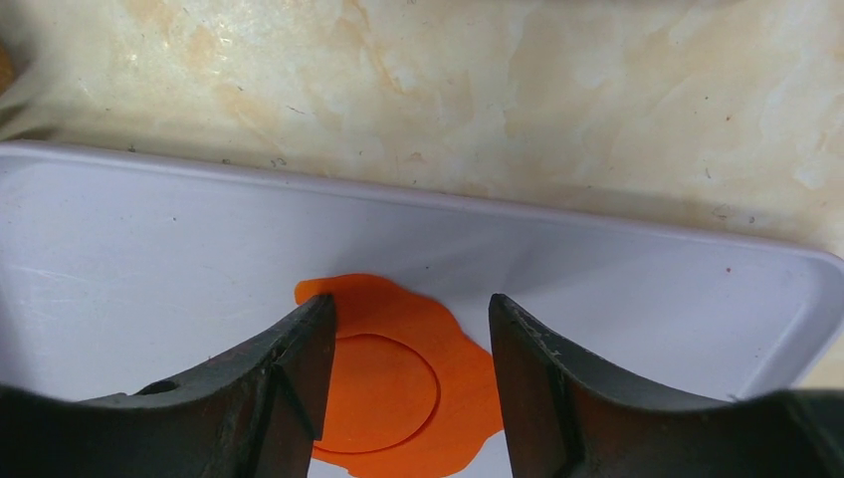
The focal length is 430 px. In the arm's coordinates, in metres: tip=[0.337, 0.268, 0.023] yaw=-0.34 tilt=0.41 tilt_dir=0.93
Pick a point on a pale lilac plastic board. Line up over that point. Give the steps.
Pale lilac plastic board: pixel (159, 248)
Where the gripper would land: (409, 295)
Offset right in the picture ≈ -0.080 m
Offset up in the picture ≈ 0.022 m
Picture right, in the arm's axes = (cos(yaw), sin(yaw)) = (cos(-0.34), sin(-0.34)) = (0.943, -0.333)
Picture up, in the arm's axes = (-sin(yaw), cos(yaw)) = (0.333, 0.943)
Move = offset right × picture right + offset up × picture up = -0.080 × (0.943, -0.333) + 0.022 × (0.333, 0.943) = (-0.068, 0.047) m
Goal = tip + move = (0.337, 0.268) + (-0.068, 0.047) = (0.269, 0.315) m
Distance to move = √((-0.068)² + 0.047²) = 0.083 m
Lined up before the move (within 0.02 m)? 0.083 ≥ 0.02, so no
